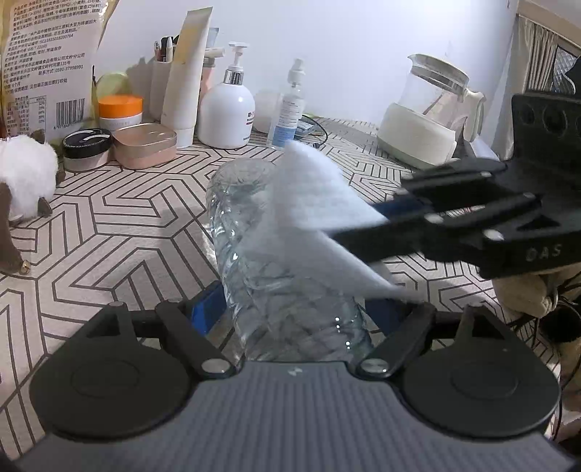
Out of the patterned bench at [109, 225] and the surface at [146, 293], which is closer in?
The surface at [146, 293], I think.
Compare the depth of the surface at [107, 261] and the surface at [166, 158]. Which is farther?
The surface at [166, 158] is the more distant one.
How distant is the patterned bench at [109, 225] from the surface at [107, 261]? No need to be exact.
Somewhere around 4cm.
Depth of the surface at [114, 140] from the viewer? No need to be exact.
Looks like 25cm.
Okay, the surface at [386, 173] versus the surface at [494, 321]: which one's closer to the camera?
The surface at [494, 321] is nearer the lens.
